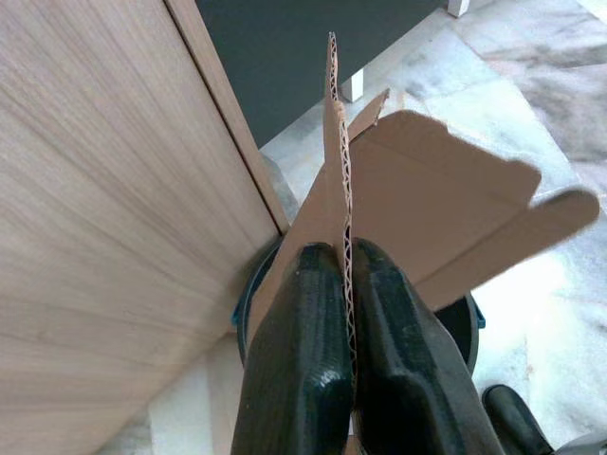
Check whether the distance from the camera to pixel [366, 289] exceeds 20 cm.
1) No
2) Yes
1
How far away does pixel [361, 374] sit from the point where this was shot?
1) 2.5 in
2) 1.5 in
1
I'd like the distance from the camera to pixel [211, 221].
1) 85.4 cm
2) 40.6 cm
2
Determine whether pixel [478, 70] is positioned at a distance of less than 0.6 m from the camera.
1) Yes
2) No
2
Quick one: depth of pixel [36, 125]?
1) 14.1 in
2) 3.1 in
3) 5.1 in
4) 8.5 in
4
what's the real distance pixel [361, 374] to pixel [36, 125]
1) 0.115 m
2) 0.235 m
2
